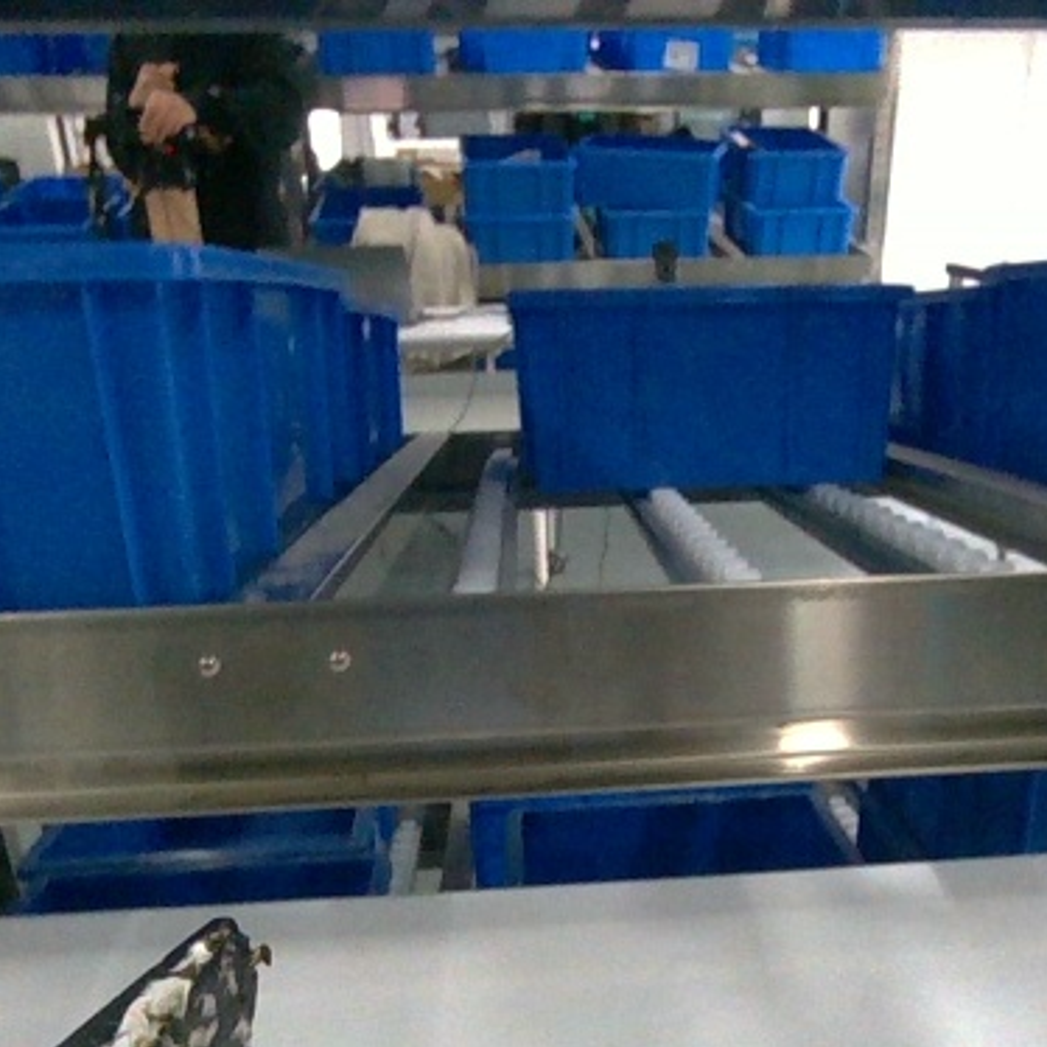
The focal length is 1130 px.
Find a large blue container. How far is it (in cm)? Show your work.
Position in the image: (692, 390)
Edge pixels: (523, 391), (890, 384)
Size in pixels = √((890 − 523)² + (391 − 384)²) = 367 px
Actual size ≈ 32.2 cm
Distance from the camera = focal length × actual size ÷ size in pixels = 1130 × 32.2 ÷ 367 = 99.1 cm
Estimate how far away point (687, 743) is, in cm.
52.8
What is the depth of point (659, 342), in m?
0.956
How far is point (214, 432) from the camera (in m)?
0.494
